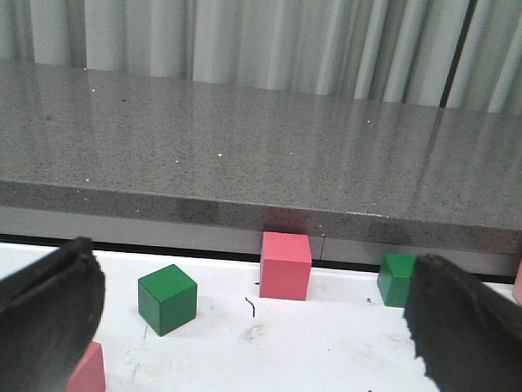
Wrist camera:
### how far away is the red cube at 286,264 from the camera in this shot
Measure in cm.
51.3 cm, roughly.

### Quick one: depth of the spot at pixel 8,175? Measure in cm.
Roughly 55.9 cm from the viewpoint.

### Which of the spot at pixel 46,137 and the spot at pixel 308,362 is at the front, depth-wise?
The spot at pixel 308,362 is nearer.

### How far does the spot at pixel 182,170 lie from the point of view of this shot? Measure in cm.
About 62.4 cm from the camera.

